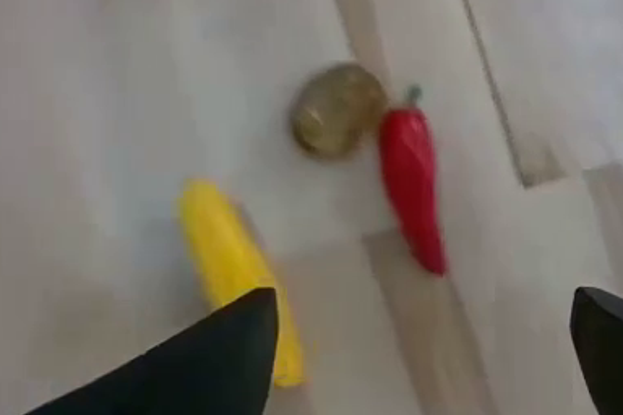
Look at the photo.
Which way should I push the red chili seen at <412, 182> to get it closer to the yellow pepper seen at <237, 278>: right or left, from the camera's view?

Left

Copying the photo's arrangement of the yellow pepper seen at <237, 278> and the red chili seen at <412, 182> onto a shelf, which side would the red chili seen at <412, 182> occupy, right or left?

Right

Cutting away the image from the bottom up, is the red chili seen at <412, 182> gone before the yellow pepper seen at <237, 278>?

No

